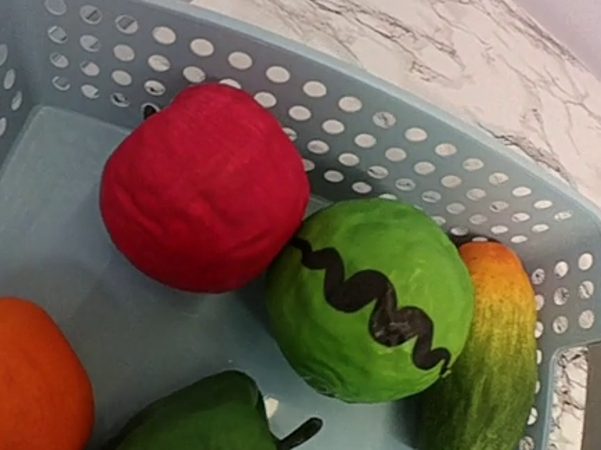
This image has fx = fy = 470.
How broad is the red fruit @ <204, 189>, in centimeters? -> 6.9
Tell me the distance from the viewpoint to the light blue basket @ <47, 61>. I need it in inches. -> 6.7
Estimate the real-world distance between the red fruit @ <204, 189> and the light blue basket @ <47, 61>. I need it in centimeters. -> 10.4
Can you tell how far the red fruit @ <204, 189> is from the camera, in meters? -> 0.139
